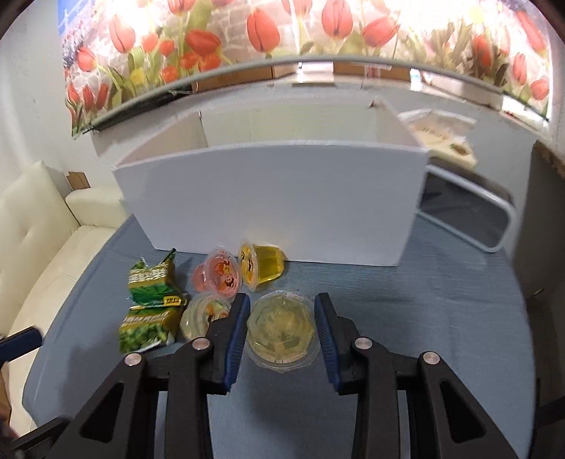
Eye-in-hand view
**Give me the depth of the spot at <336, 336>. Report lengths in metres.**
0.081m

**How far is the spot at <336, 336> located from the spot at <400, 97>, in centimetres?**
46.7cm

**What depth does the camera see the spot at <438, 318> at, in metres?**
0.156m

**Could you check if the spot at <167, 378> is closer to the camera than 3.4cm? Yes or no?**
no

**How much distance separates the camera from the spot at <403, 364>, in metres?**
0.065m

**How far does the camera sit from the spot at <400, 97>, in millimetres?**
361mm

